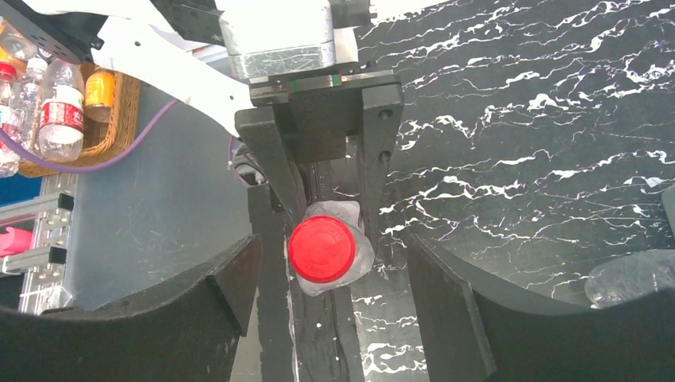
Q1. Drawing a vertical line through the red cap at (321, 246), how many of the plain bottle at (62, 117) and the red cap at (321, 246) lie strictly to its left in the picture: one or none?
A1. One.

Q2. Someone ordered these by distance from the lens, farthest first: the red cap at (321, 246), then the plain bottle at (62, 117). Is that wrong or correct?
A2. Wrong.

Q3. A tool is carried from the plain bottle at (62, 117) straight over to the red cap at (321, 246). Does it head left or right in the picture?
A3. Right.

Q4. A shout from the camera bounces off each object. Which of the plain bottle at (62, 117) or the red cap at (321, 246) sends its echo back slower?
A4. The plain bottle.

